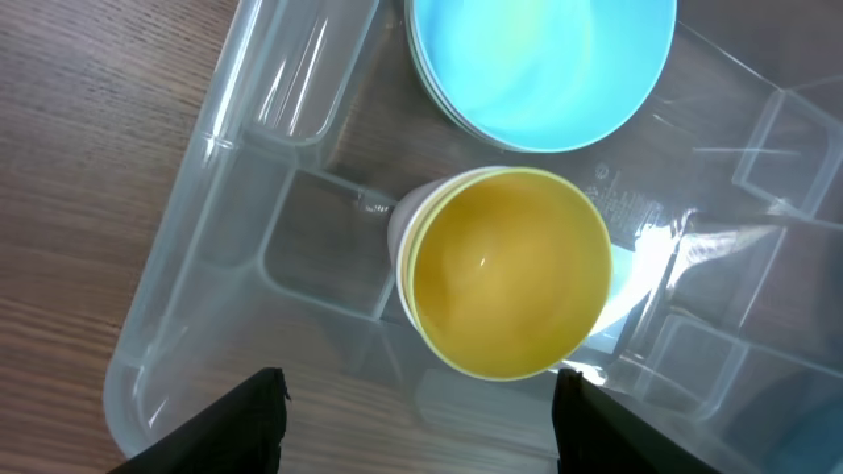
> Is it an upward or downward move in the gripper's image to point at the blue bowl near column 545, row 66?
Up
> What is the forward (approach-axis) distance from the jaw tips to the blue bowl?
17.7 centimetres
> What lateral correction lines the TCP up with the blue bowl?
Right by 6.7 centimetres
